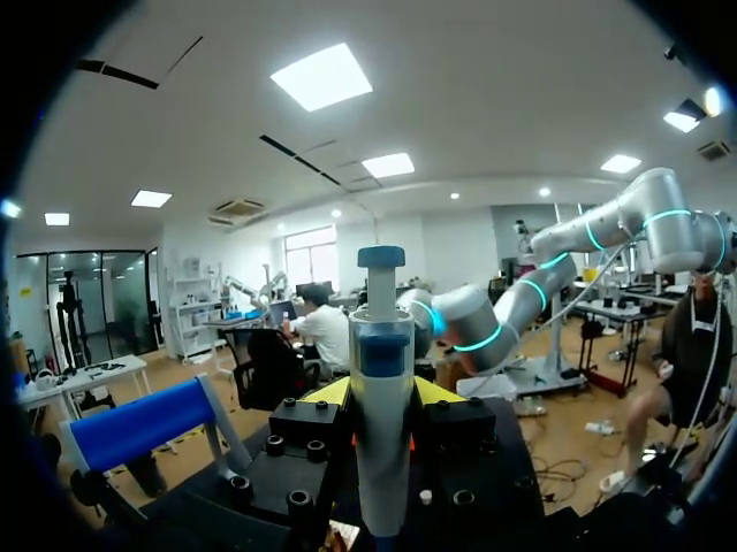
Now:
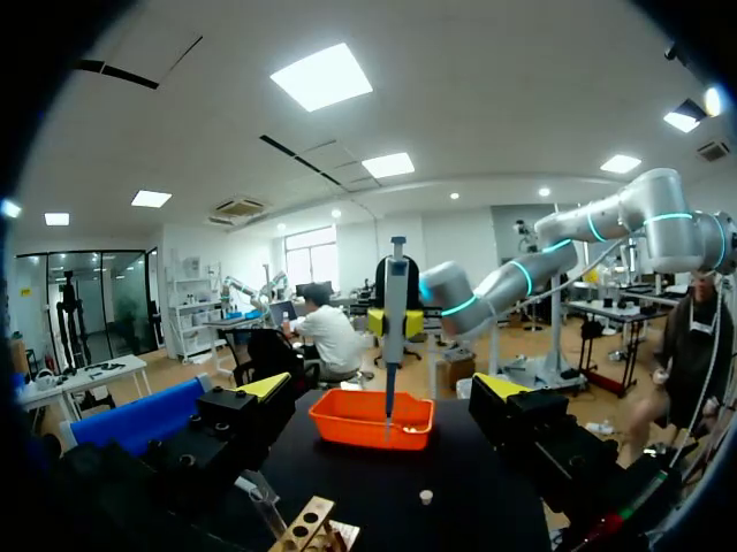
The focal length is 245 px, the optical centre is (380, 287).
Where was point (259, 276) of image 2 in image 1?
[259, 276]
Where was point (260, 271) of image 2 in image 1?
[260, 271]
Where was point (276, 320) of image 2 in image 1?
[277, 320]
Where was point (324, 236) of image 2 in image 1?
[324, 236]
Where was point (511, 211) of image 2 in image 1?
[511, 210]
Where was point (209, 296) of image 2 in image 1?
[209, 296]
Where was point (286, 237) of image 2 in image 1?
[286, 237]
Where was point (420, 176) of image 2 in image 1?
[420, 176]
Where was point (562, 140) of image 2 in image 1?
[562, 140]
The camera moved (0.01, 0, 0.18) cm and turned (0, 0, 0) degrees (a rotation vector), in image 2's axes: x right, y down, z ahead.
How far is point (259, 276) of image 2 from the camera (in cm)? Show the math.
Same point in image 1: (259, 276)
Lens distortion: too large to triangulate
Depth by eye: about 558.9 cm
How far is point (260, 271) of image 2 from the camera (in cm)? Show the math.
Same point in image 1: (260, 271)
Lens distortion: too large to triangulate
Depth by eye: about 563.8 cm
